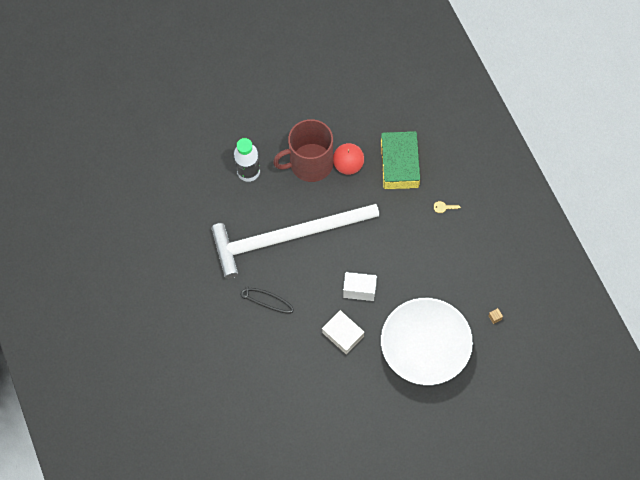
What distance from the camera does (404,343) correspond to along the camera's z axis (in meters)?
2.346

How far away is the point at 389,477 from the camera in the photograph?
225.1 cm

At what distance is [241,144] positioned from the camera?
2.397 meters

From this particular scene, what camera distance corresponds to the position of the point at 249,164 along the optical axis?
7.958 ft

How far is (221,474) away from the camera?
7.410ft

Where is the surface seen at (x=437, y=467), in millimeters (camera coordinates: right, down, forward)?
(217, 419, 2256)

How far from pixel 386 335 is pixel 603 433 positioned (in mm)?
441

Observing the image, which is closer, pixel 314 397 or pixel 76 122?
pixel 314 397

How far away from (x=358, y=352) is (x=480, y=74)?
66.7 cm

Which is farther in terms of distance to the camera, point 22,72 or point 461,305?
point 22,72

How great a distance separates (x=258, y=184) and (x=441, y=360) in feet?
1.704

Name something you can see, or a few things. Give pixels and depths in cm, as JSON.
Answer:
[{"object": "block", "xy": [359, 286], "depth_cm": 235.2}]

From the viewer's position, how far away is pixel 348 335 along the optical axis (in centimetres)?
233.2

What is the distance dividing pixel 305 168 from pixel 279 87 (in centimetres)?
23.5

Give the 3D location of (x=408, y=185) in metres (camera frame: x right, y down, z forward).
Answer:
(0.178, -0.110, 2.467)

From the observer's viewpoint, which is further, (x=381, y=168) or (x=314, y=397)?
(x=381, y=168)

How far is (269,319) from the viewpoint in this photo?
237.6 cm

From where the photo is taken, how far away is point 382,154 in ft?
8.136
